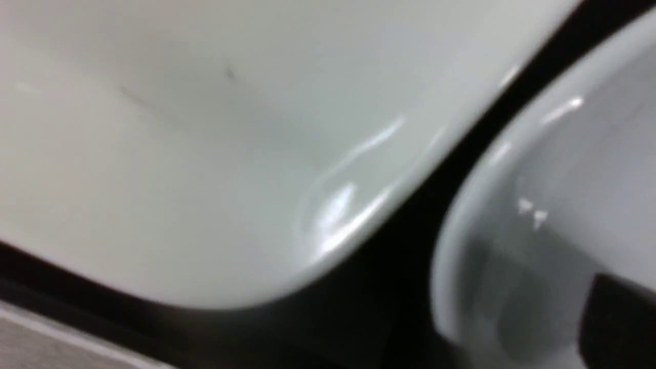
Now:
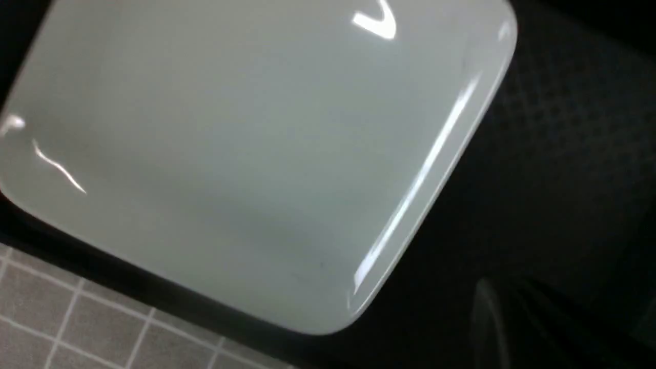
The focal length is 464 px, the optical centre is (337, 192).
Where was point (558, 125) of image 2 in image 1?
out of view
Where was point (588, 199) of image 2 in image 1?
out of view
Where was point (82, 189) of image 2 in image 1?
out of view
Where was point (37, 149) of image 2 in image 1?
out of view
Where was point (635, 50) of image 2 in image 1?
out of view
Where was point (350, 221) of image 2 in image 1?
out of view
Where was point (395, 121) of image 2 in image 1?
out of view
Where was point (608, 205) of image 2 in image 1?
out of view
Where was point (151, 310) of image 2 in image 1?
out of view
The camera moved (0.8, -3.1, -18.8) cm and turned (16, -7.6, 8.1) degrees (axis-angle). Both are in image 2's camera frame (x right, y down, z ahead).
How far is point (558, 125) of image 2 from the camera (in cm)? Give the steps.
Same point in image 1: out of view, so can't triangulate
Depth by eye ≈ 25.8 cm
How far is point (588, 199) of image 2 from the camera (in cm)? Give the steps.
Same point in image 1: out of view, so can't triangulate
Depth by eye ≈ 26.5 cm
